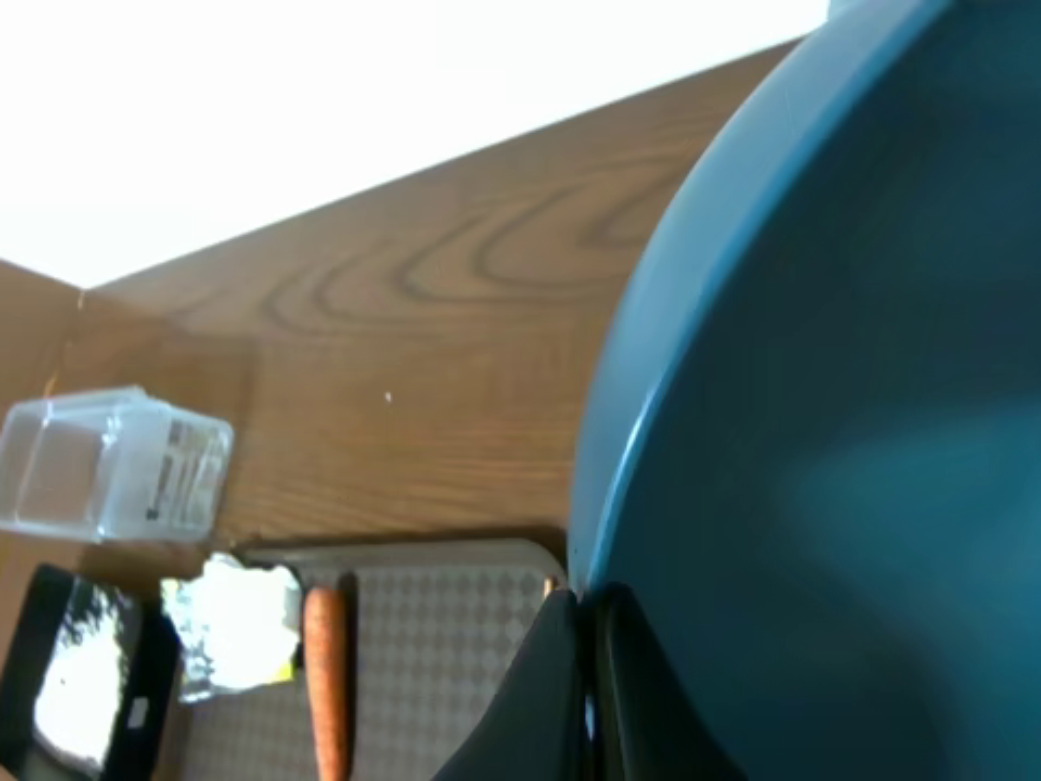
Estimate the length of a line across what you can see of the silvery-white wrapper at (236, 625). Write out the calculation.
Actual size: about 10.9 cm
Edges: (223, 554), (249, 688)
Size in the image = sqrt((249 - 223)^2 + (688 - 554)^2) = 136 px
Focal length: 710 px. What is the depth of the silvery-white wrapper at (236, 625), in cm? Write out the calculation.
Distance from the camera = focal length * actual size / size in the image = 710 * 10.9 / 136 = 56.9 cm
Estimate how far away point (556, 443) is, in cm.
45.1
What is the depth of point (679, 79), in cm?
47.7
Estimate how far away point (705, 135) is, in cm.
45.0
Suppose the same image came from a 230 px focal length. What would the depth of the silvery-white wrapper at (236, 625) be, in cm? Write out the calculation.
Distance from the camera = focal length * actual size / size in the image = 230 * 10.9 / 136 = 18.4 cm
